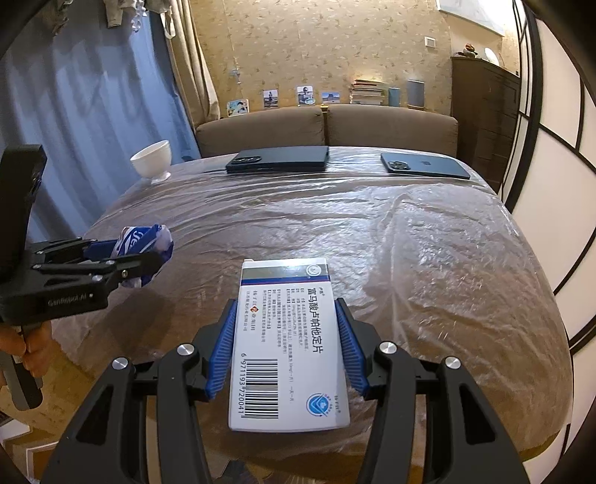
**Which one's further back, point (141, 139) or point (409, 190)? Answer in JSON.**
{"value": "point (141, 139)"}

**Say which is more distant from the camera: point (260, 212) or point (205, 159). Answer in JSON.**
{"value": "point (205, 159)"}

**What is the depth value of point (425, 118), in mm? Roughly is fine. Answer in JSON.**
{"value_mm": 1111}

**how far away is point (317, 435) from the camera in this shot
(Unit: mm) Roughly is fine. Answer in JSON.**
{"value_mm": 98}

**What's the depth of point (461, 285) in this frame, in mm? Roughly is fine. Answer in JSON.**
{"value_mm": 148}

**Quick check: how far is point (205, 159) from point (409, 190), in mm? Roughly is fine. Answer in JSON.**
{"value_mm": 394}

**How far apart, point to point, are point (461, 285) and point (425, 118), in mm? Roughly is fine. Answer in JSON.**
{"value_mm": 1510}

